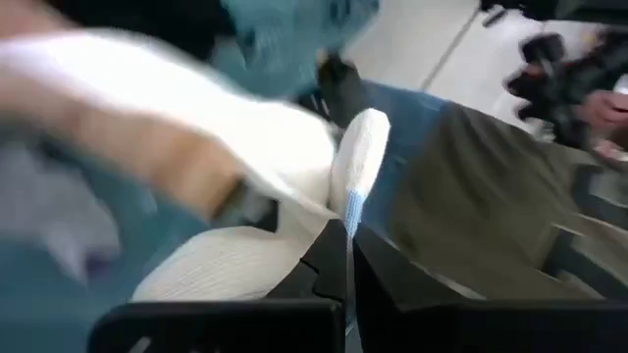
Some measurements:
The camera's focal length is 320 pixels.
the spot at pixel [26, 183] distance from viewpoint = 25 centimetres.
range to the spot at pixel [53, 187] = 27 centimetres.
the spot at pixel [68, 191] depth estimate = 28 centimetres.
